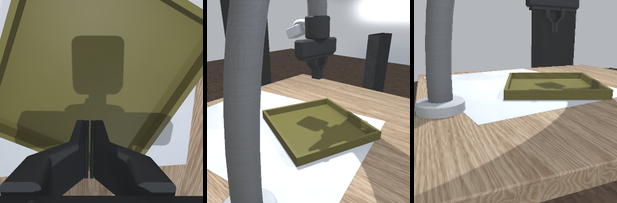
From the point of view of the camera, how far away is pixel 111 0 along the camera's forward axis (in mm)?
208

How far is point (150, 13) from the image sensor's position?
214mm

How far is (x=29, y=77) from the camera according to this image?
239 mm

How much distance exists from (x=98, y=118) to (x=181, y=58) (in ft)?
0.456

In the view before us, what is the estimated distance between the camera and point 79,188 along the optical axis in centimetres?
32.1

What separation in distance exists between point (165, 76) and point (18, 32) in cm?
19.6

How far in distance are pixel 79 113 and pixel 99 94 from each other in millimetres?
41

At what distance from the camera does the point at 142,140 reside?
27.6 cm

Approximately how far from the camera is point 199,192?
0.332 m

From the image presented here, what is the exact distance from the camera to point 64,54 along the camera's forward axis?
229 millimetres

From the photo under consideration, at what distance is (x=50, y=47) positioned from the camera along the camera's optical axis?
225mm

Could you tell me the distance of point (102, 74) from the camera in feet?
0.789

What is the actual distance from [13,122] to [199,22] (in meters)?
0.279

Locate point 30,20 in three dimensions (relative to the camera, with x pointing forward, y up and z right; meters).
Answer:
(0.212, 0.097, -0.085)

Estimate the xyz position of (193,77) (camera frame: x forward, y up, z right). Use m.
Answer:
(0.228, 0.030, 0.114)

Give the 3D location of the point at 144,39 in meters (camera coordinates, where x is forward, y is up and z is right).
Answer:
(0.225, 0.078, 0.053)
